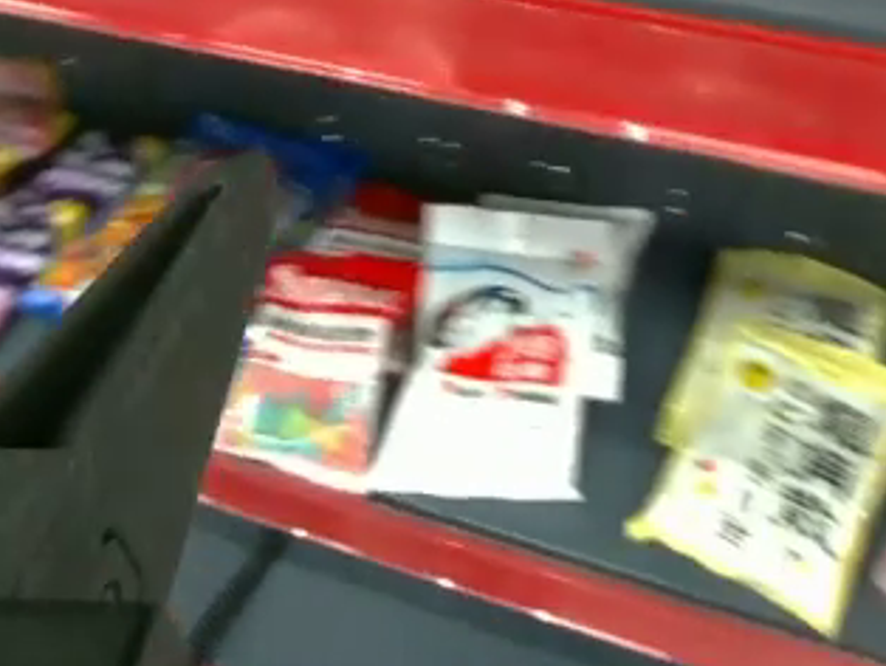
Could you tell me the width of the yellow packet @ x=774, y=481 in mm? 123 mm
